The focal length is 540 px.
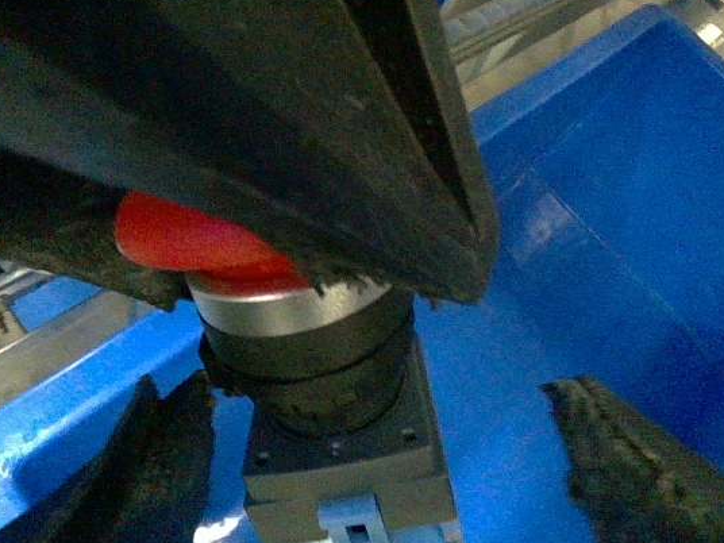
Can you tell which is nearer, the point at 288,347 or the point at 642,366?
the point at 288,347

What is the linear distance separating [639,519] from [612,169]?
0.436m

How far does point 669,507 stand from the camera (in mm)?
74

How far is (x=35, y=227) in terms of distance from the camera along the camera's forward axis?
67 mm

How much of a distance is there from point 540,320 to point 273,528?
0.396 m

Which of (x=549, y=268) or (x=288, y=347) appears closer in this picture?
(x=288, y=347)

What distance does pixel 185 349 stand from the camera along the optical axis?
0.612ft

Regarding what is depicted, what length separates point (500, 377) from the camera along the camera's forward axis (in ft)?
1.339

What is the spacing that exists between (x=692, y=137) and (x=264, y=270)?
440mm

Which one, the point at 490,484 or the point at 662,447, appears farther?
the point at 490,484

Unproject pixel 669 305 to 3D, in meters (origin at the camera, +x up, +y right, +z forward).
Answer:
(-0.031, 0.280, 0.493)

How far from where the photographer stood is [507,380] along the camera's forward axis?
41.0 cm

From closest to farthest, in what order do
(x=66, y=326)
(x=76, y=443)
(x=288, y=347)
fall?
(x=288, y=347) < (x=76, y=443) < (x=66, y=326)

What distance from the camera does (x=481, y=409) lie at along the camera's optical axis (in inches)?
15.37

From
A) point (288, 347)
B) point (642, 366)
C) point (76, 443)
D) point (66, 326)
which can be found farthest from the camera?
point (642, 366)

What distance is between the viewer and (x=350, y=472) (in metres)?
0.077

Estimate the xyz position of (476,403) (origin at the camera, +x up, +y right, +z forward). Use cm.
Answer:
(-9.5, 8.2, 39.0)

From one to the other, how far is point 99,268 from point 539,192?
1.588 feet

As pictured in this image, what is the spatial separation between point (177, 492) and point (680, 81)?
0.438 metres

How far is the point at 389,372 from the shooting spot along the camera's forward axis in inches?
3.05

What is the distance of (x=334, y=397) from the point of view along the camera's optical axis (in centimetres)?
7.3

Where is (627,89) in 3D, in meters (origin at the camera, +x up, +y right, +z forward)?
(0.141, 0.205, 0.416)
